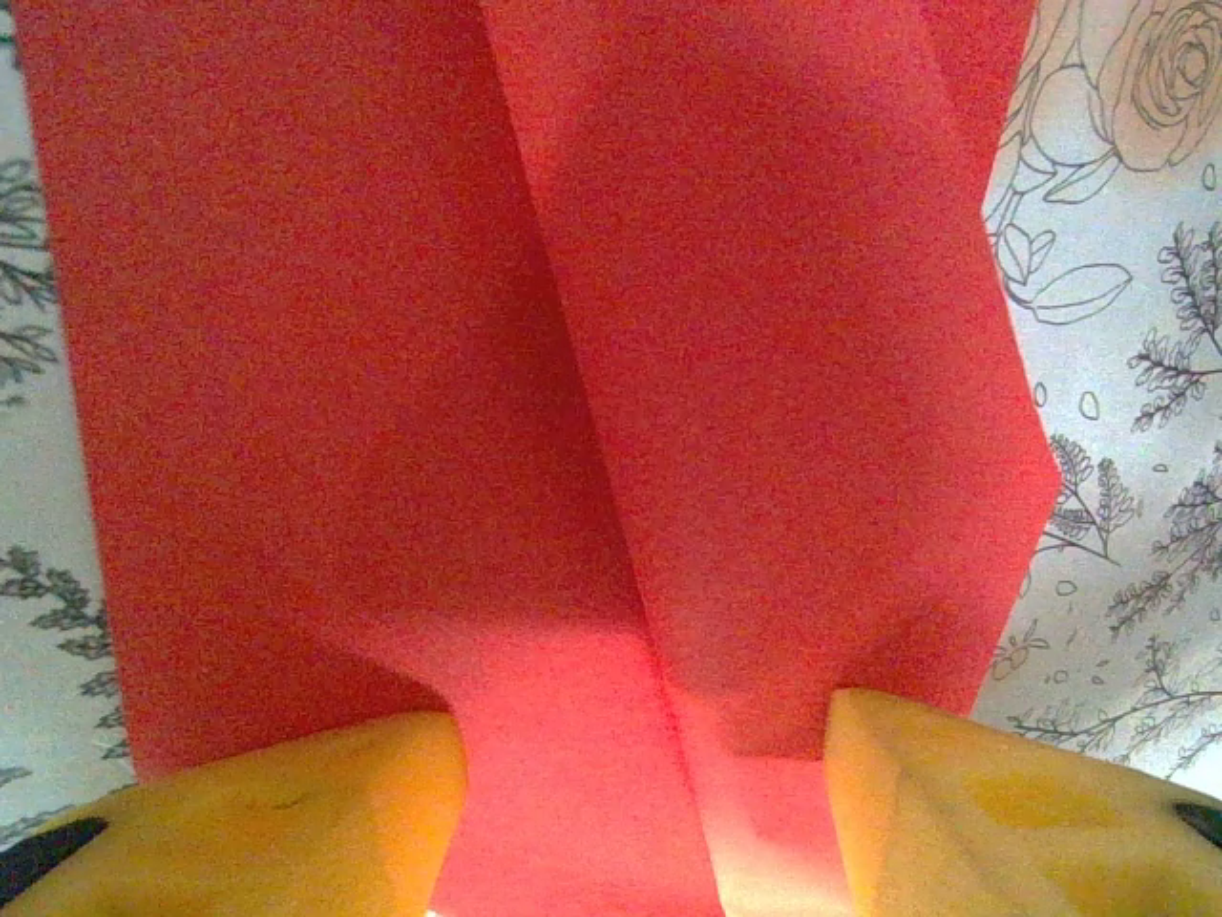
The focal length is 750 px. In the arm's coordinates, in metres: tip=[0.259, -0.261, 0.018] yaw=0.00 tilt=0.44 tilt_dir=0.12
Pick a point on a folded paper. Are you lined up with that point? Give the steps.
Folded paper: at (575, 383)
Spot straight below the gripper: (624, 721)
Offset right in the picture ~ -0.003 m
Offset up in the picture ~ 0.045 m
Picture right, in the arm's axes = (cos(yaw), sin(yaw)) = (cos(0.00), sin(0.00)) = (1.000, 0.000)
Picture up, in the arm's axes = (-sin(yaw), cos(yaw)) = (0.000, 1.000)
Move = offset right * picture right + offset up * picture up = -0.003 * (1.000, 0.000) + 0.045 * (0.000, 1.000) = (-0.003, 0.045) m
New position = tip + move = (0.259, -0.261) + (-0.003, 0.045) = (0.256, -0.216) m
Length of the move = sqrt((-0.003)**2 + 0.045**2) = 0.045 m
Lined up (within 0.02 m)? 0.045 >= 0.02, so no
